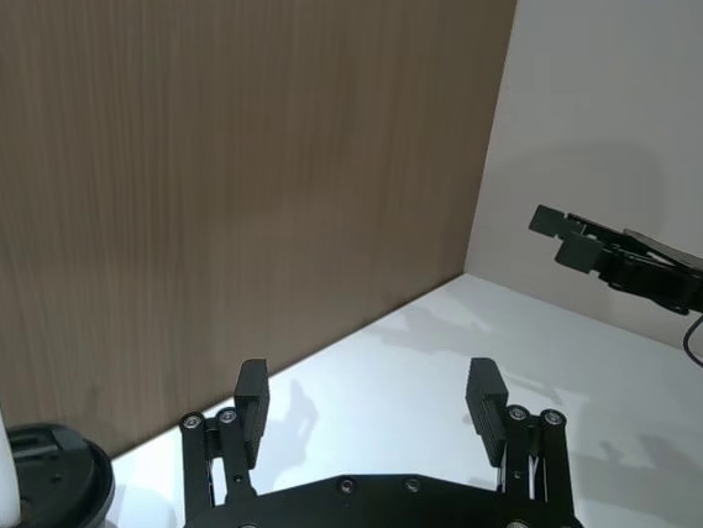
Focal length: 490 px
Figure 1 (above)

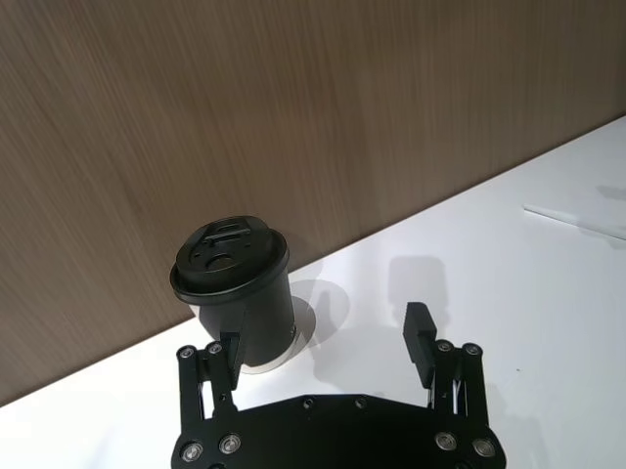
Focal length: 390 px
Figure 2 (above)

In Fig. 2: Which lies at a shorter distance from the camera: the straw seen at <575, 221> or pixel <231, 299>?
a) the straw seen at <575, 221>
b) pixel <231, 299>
b)
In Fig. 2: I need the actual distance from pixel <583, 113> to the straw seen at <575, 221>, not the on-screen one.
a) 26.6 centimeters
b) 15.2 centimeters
a)
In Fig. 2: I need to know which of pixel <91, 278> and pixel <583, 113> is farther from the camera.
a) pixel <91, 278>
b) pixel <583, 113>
b)
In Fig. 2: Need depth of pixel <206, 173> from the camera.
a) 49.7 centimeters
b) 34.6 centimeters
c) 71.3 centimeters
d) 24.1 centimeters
b)
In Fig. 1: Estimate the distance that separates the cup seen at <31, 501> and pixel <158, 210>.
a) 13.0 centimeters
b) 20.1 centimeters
b)
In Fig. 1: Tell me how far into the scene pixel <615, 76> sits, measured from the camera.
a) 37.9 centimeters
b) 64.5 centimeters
b)
